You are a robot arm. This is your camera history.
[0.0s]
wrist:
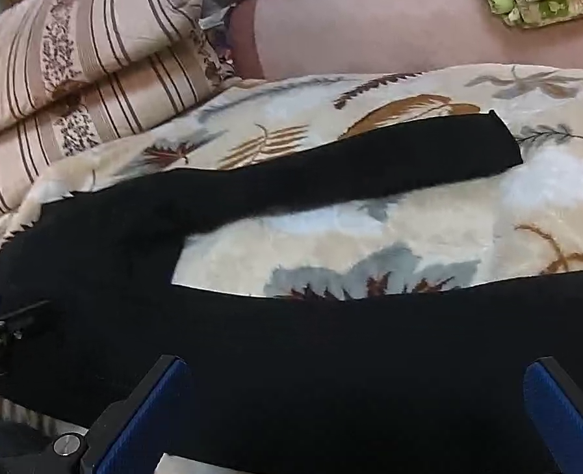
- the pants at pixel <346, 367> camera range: 0.21 meters
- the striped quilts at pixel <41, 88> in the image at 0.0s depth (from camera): 0.50 meters
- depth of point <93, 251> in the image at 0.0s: 0.34 meters
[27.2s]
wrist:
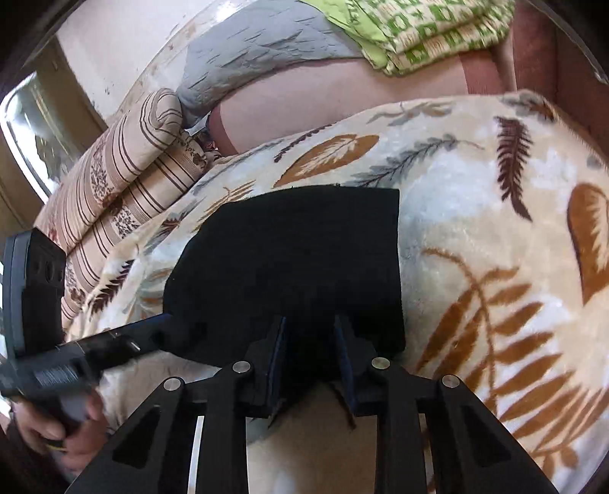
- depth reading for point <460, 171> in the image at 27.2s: 0.16 meters
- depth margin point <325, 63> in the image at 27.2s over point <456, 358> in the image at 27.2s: 0.29 meters
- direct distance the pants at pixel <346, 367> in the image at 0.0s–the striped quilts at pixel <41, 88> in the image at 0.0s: 0.59 meters
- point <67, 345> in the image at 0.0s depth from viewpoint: 0.28 meters
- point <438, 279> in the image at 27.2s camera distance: 0.11 meters
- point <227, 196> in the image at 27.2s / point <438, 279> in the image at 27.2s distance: 0.36 meters
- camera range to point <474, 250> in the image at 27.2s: 0.11 meters
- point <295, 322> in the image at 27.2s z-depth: 0.13 meters
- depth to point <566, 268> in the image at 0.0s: 0.19 meters
